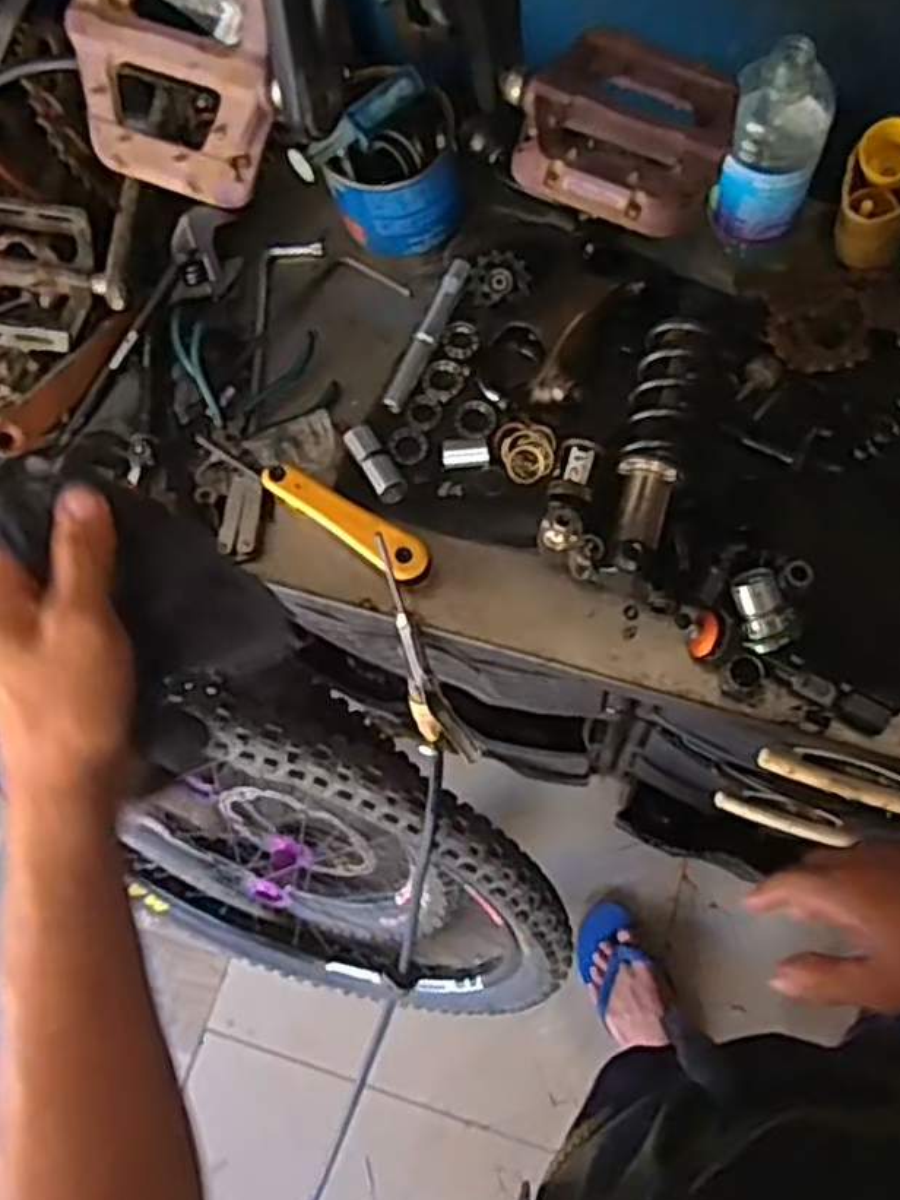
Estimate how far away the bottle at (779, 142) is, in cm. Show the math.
Endpoints: (802, 34), (747, 247)
Actual size ≈ 15.5 cm
Apparent size = √((802 - 747)² + (247 - 34)²) = 220 px
Focal length ≈ 940 px
Depth = focal length · actual size / apparent size = 940 · 15.5 / 220 = 66.2 cm
